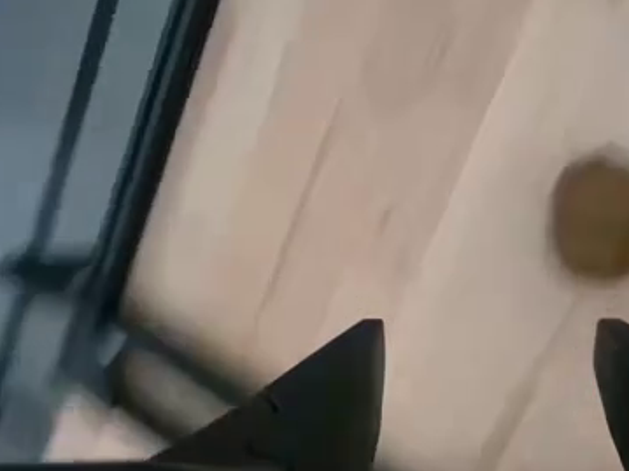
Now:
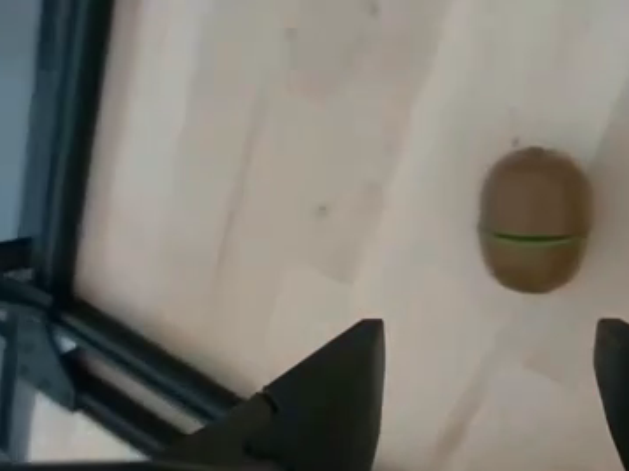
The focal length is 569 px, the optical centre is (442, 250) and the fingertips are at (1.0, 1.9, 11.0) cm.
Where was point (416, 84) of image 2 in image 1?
[484, 104]
